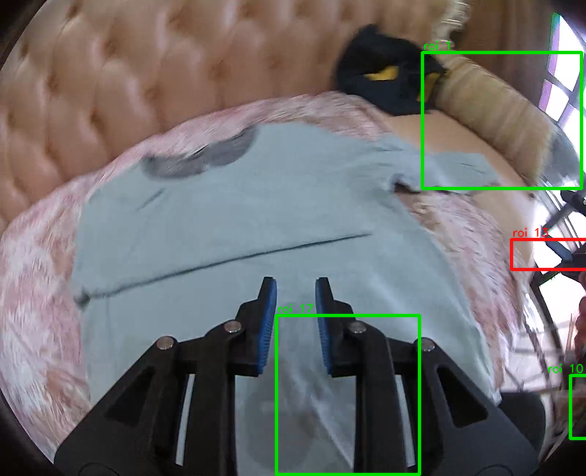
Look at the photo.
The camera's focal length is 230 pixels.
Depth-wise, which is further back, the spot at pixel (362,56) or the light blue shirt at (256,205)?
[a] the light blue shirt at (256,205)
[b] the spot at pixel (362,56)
[b]
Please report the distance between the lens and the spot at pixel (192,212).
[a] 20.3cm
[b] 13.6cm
[a]
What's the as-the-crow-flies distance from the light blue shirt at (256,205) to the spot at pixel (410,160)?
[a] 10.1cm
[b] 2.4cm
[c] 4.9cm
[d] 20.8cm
[d]
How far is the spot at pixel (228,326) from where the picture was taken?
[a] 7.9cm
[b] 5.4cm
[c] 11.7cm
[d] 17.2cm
[a]
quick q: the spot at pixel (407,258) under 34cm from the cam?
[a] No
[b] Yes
[b]
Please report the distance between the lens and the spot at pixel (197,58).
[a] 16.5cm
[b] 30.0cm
[b]
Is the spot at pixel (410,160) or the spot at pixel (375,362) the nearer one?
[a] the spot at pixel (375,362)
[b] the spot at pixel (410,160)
[a]
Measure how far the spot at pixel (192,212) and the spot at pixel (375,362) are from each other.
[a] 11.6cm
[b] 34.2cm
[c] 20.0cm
[c]
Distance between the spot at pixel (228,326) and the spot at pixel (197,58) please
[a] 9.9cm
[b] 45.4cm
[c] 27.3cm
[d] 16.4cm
[b]
